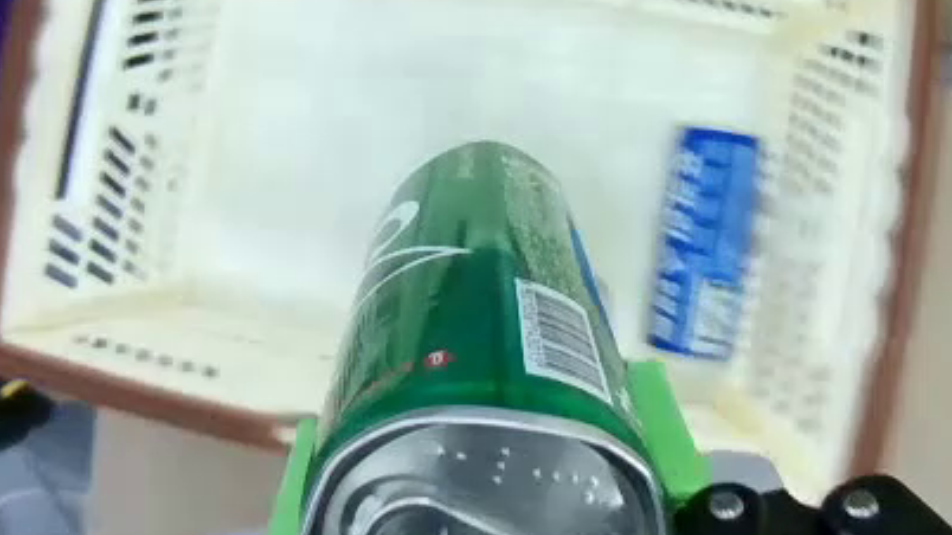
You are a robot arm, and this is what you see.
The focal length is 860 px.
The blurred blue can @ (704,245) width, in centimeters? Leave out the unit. 5.5
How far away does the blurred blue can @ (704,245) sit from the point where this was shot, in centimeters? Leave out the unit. 46.8
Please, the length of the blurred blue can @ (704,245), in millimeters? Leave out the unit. 129
